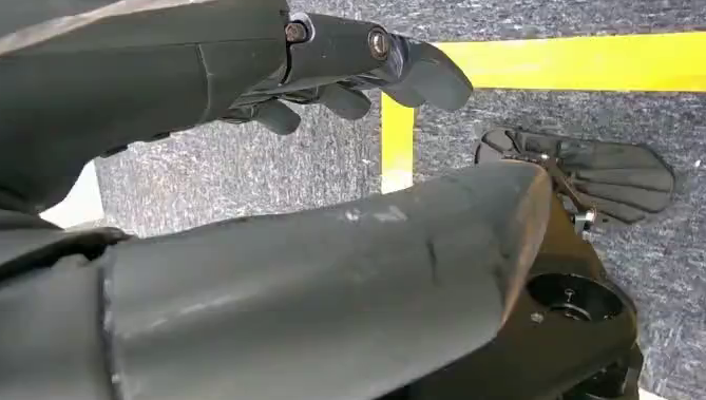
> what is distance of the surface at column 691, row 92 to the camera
0.542 meters.
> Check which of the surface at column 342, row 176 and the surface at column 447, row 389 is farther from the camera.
The surface at column 342, row 176.
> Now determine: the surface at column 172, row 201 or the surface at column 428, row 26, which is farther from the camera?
The surface at column 172, row 201.
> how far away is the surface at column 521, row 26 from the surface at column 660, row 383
0.546 meters.
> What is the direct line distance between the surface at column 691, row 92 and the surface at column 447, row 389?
0.563 meters.
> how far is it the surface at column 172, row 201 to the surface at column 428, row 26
0.962 meters.
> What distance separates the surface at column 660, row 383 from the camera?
0.633 meters.
